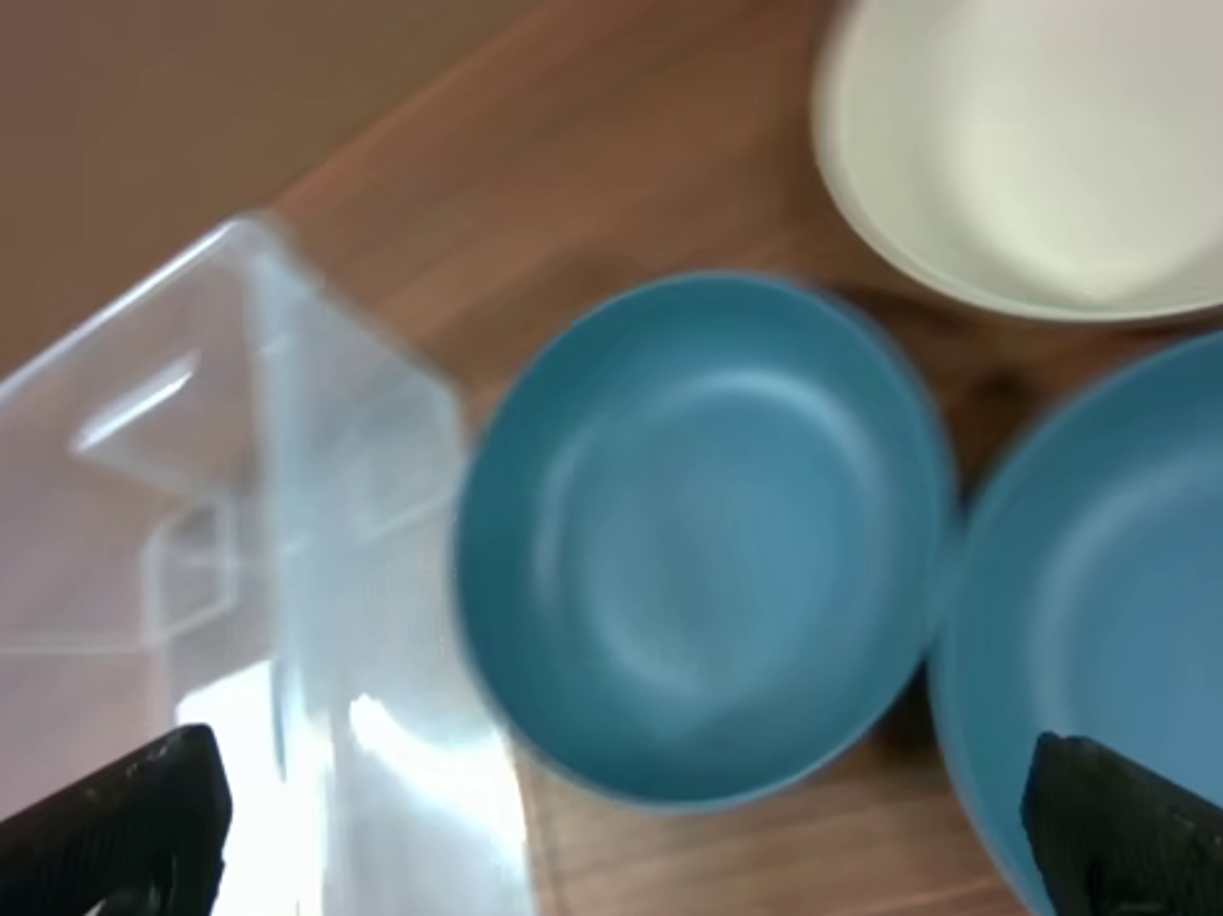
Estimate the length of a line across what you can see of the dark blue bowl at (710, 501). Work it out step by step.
Physical size ≈ 19.7 cm
Edge pixels: (651, 802), (750, 277)
Size in the image = √((750 - 651)² + (802 - 277)²) = 534 px
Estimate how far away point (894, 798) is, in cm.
29.4
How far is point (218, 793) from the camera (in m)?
0.09
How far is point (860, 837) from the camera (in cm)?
29.6
